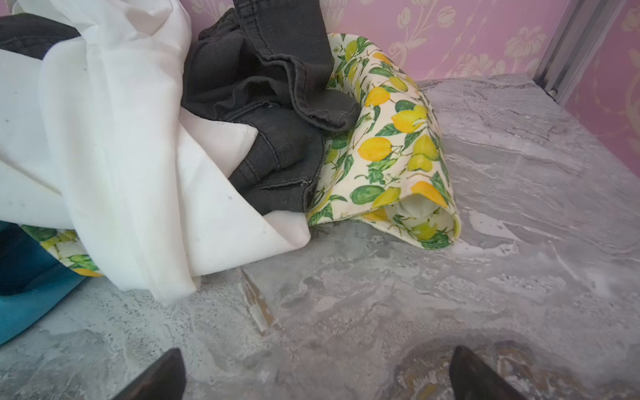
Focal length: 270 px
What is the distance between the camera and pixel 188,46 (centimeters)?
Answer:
About 21.4cm.
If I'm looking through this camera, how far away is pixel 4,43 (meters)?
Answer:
About 0.179m.
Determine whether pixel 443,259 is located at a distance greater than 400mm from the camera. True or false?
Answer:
False.
